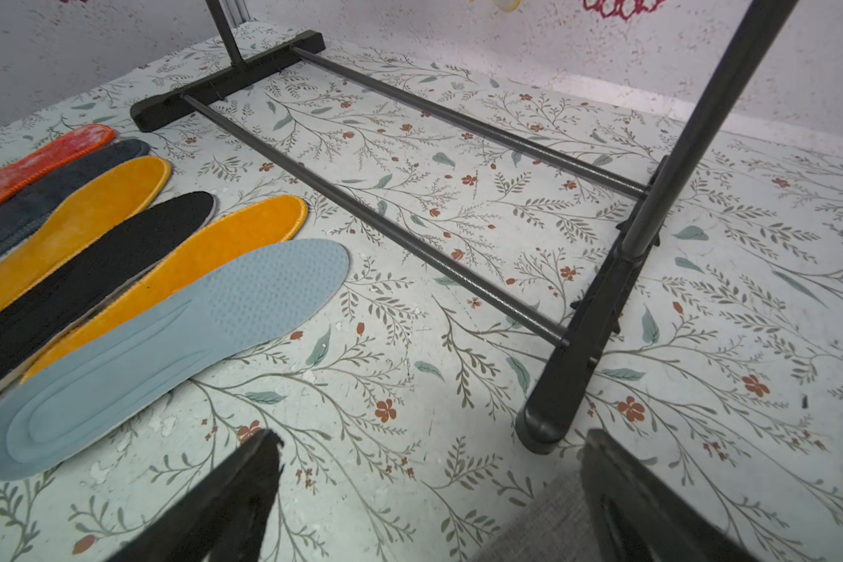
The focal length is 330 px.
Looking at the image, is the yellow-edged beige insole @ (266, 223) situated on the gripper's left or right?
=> It's left for the yellow-edged beige insole @ (266, 223).
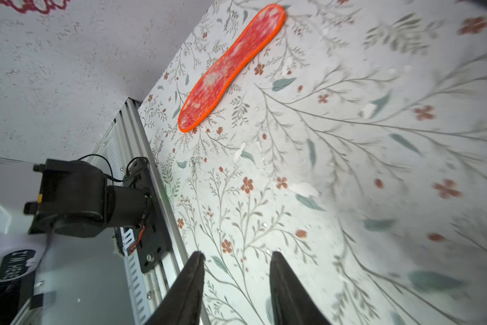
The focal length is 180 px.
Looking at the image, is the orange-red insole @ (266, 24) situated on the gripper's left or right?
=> It's right for the orange-red insole @ (266, 24).
